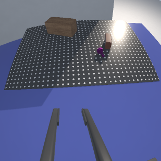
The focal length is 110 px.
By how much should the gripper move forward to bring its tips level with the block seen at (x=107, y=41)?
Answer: 0.182 metres
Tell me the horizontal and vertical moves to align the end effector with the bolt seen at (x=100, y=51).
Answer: right by 0.094 metres / up by 0.077 metres
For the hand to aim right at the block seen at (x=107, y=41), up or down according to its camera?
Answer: up
